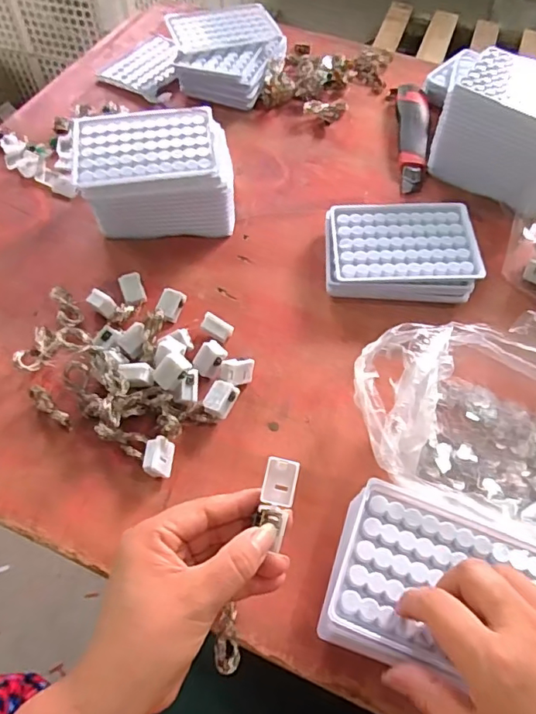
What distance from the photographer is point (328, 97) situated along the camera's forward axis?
64.8 cm

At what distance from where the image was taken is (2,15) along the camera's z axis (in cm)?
105.3

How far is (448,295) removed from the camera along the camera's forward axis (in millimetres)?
472

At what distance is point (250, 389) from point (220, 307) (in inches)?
3.51

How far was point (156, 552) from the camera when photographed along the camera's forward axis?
28.2cm

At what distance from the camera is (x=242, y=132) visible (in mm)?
604

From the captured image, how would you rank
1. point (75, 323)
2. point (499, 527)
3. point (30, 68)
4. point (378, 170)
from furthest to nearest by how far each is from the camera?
point (30, 68), point (378, 170), point (75, 323), point (499, 527)

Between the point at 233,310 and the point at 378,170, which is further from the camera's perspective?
the point at 378,170

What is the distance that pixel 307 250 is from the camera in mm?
514

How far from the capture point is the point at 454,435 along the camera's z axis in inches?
16.23

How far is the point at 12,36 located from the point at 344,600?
126.8cm

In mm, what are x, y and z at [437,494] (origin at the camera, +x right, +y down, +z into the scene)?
(113, 92, 347)

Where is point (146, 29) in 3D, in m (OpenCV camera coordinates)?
(-0.172, -0.464, 0.734)

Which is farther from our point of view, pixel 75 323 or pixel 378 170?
pixel 378 170

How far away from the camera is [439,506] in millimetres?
349

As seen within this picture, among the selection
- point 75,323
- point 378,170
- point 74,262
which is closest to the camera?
point 75,323

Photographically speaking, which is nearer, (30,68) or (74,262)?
(74,262)

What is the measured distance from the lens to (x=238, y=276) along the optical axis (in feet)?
1.63

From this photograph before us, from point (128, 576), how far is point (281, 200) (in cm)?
40.4

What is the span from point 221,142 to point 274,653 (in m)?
0.44

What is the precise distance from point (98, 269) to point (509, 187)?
41.3cm

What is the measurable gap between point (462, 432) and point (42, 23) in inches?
45.84

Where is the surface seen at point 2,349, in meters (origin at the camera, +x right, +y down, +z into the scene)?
(-0.227, -0.006, 0.444)
